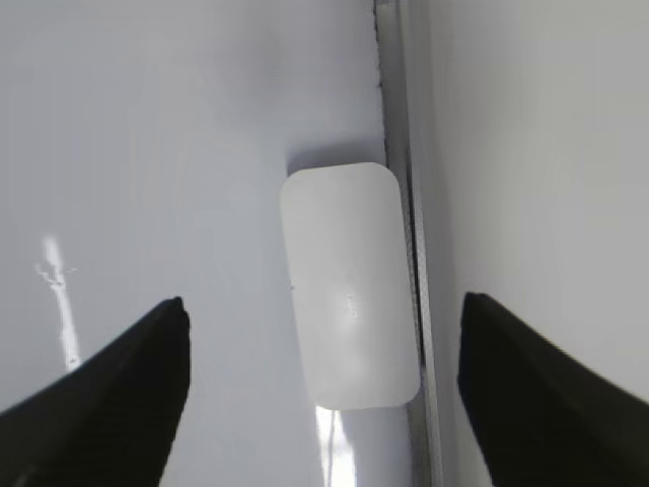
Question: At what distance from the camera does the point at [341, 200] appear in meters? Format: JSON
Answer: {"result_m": 0.255}

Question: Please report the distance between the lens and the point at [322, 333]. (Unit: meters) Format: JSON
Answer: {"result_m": 0.267}

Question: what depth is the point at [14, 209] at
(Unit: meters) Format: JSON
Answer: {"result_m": 0.288}

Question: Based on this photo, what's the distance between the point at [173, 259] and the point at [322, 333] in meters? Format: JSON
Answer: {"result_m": 0.097}

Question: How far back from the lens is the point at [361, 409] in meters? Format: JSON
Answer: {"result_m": 0.277}

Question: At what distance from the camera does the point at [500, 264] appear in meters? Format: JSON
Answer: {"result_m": 0.283}

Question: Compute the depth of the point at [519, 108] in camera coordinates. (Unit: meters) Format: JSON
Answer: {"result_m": 0.263}

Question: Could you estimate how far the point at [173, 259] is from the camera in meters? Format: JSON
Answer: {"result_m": 0.290}

